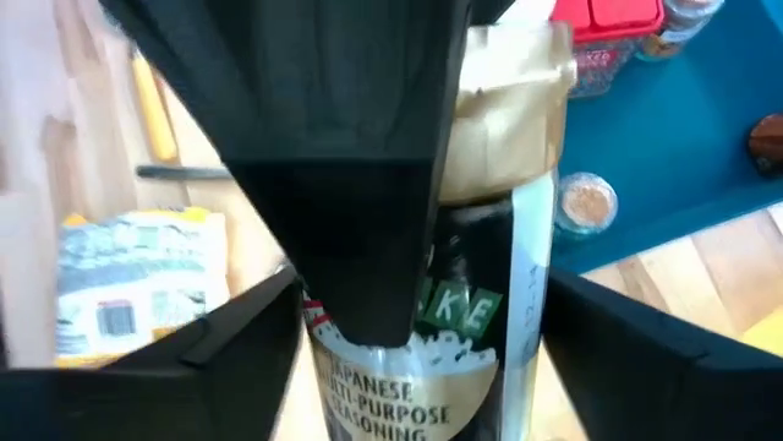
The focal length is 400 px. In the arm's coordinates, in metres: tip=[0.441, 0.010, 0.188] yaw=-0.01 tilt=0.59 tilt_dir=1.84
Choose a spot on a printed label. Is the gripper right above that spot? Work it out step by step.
Printed label: pixel (416, 392)
Going straight down, the gripper lands at: (428, 285)
Gap right in the image ≈ 0.000 m
Gap up in the image ≈ -0.022 m
Image right, in the arm's axes = (cos(yaw), sin(yaw)) = (cos(-0.01), sin(-0.01)) = (1.000, -0.010)
Image up, in the arm's axes = (-sin(yaw), cos(yaw)) = (0.010, 1.000)
Move = gap right × image right + gap up × image up = 0.000 × (1.000, -0.010) + (-0.022) × (0.010, 1.000) = (0.000, -0.022) m
Target = tip + move = (0.441, 0.010) + (0.000, -0.022) = (0.441, -0.012) m
Distance to move = √(0.000² + (-0.022)²) = 0.022 m
Lined up (within 0.02 m)? 0.022 ≥ 0.02, so no
